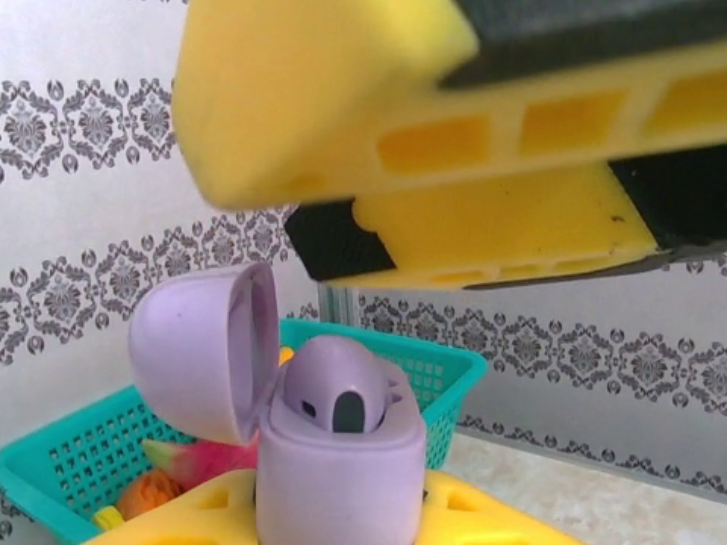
1. I'm trying to figure out if point (605, 336) or the lilac case at (341, 500) is closer to the camera. Which?
The lilac case at (341, 500)
2. Would point (371, 385) be more than 1 in from the camera in this shot? Answer yes or no.
Yes
3. Compare point (671, 333) with point (393, 215): which one is closer to the camera?
Point (393, 215)
4. Report the point-to-point distance between point (605, 336) and point (671, 333).
2.3 in
5. Out of point (161, 124) and point (249, 233), which one is the farther away?
Point (249, 233)
6. Could you estimate how far point (626, 347) is from the camera?
23.2 in
